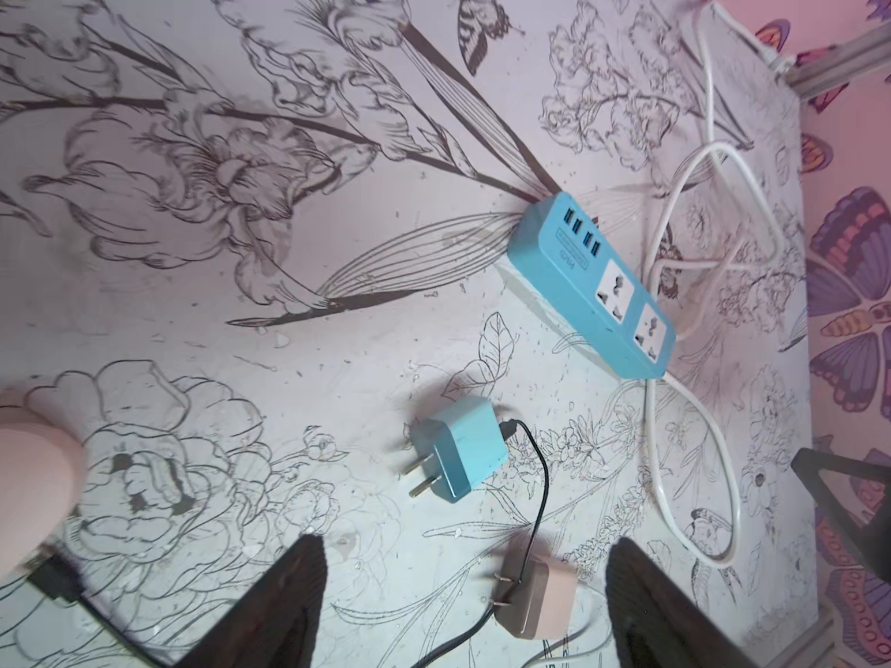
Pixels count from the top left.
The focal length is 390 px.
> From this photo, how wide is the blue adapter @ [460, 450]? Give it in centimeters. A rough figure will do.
I'd put it at 5 centimeters.
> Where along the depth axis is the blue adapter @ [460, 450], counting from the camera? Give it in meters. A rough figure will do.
About 0.21 meters from the camera.
